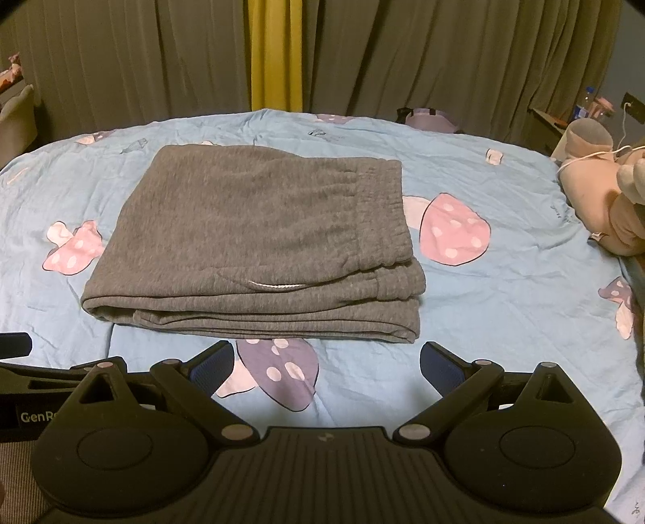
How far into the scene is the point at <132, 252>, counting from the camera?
27.5 centimeters
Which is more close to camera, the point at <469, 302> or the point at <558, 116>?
the point at <469, 302>
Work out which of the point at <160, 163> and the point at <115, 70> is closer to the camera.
the point at <160, 163>
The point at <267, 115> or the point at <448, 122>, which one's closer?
the point at <267, 115>
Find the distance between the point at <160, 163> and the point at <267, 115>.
31.3 centimeters
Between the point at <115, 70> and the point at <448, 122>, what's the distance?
151.8 centimeters
